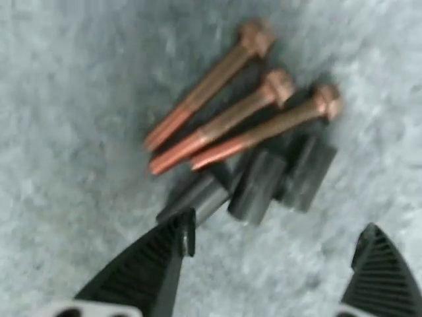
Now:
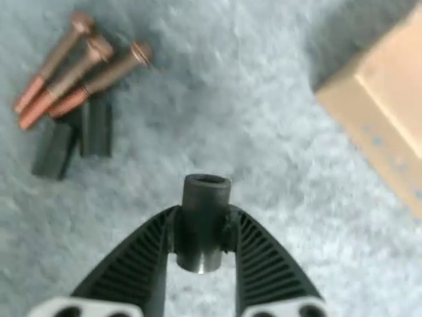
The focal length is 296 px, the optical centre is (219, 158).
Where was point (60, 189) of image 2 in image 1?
hidden
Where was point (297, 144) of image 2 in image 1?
out of view
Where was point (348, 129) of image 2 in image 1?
out of view
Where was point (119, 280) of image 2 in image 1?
on the gripper
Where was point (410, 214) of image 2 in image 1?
out of view
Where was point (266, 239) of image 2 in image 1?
on the gripper
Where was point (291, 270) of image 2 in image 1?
on the gripper
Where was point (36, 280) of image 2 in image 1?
out of view
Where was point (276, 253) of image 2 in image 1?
on the gripper
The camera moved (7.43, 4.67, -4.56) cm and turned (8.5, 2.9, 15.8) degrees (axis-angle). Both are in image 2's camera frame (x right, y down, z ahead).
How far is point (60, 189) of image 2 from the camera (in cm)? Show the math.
In image 1: hidden, so can't triangulate
Depth by eye: about 18.8 cm
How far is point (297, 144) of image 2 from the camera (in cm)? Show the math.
In image 1: out of view, so can't triangulate
Depth by eye: about 20.4 cm
